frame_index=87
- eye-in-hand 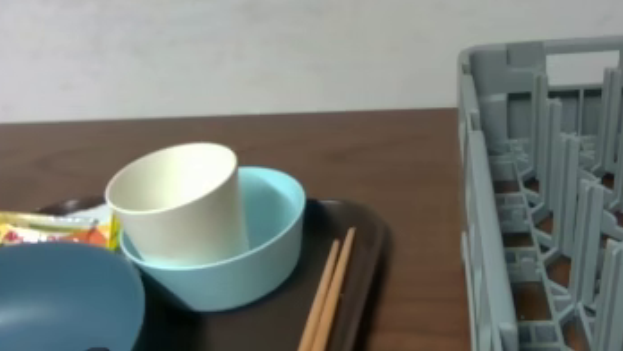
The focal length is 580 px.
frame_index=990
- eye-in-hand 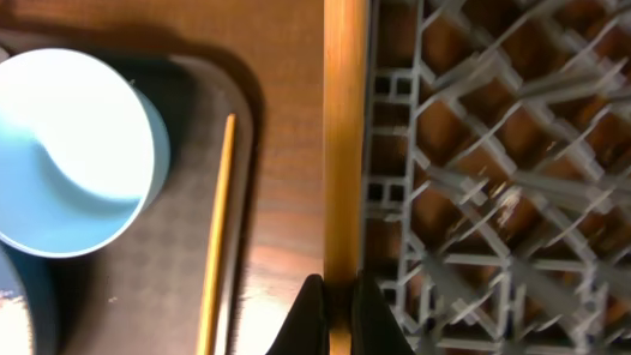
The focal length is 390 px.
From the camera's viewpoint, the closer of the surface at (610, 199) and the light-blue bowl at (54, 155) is the surface at (610, 199).
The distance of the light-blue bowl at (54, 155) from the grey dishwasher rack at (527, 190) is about 30.8 centimeters.
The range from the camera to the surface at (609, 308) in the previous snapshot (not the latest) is 24.8 centimeters.
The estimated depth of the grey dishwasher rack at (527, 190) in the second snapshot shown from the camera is 22.6 centimeters.
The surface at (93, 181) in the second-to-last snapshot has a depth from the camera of 57.1 centimeters.
